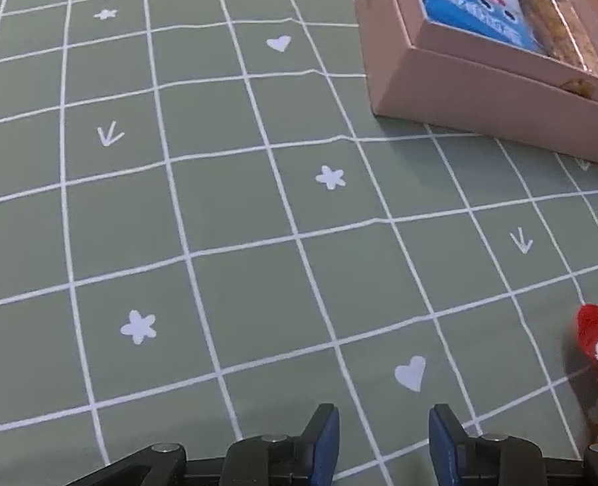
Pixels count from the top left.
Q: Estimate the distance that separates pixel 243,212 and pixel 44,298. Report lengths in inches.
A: 3.6in.
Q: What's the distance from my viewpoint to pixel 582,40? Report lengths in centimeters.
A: 27.4cm.
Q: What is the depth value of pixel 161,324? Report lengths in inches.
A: 7.1in.
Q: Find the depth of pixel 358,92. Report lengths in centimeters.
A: 26.7cm.
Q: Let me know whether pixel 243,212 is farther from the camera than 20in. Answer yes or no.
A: No.
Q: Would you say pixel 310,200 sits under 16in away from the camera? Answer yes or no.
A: Yes.
